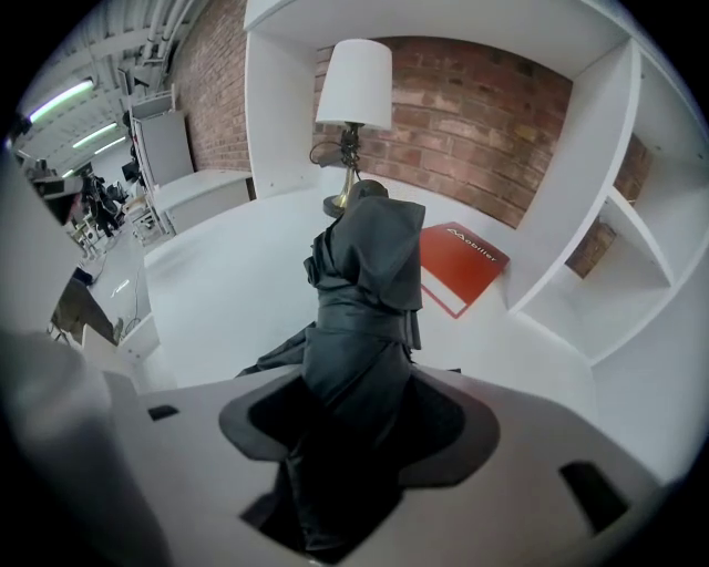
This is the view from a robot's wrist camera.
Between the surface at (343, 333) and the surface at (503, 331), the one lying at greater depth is the surface at (503, 331).
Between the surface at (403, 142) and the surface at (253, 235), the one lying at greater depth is the surface at (403, 142).
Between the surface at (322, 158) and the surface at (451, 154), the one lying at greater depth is the surface at (451, 154).
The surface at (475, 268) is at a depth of 26.3 centimeters.
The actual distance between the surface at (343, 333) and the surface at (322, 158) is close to 38.8 centimeters.
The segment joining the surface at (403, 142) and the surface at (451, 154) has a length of 14.7 centimeters.
